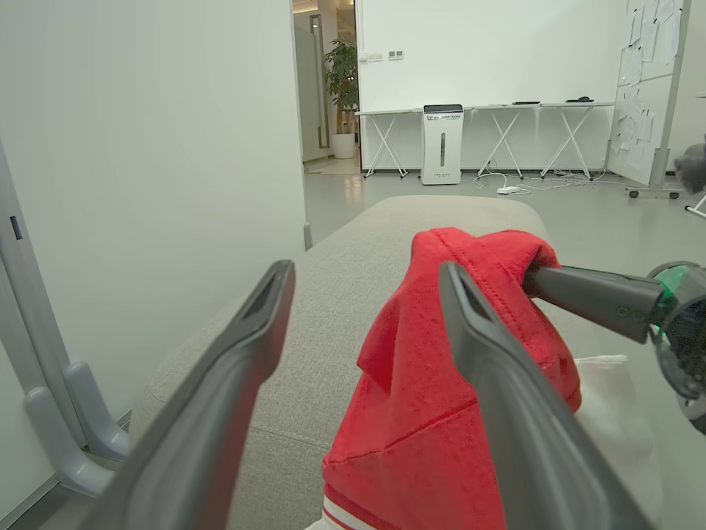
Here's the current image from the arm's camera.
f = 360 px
more distant of the spot at pixel (x=64, y=273) / the spot at pixel (x=498, y=84): The spot at pixel (x=498, y=84).
the spot at pixel (x=280, y=294) camera range: 0.09m.
the spot at pixel (x=678, y=43) distance from viewpoint: 2.07m.
